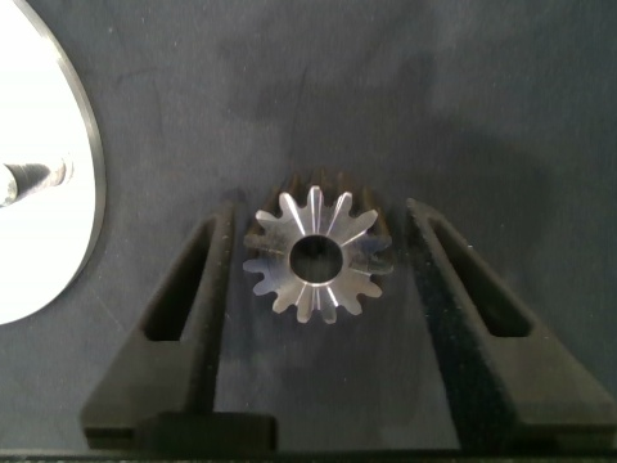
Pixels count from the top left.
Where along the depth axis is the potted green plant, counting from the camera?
I can't tell, because I don't see any potted green plant.

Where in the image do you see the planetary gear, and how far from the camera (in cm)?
315,257, 12.6 centimetres

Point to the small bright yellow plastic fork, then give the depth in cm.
I don't see the small bright yellow plastic fork anywhere in the frame.

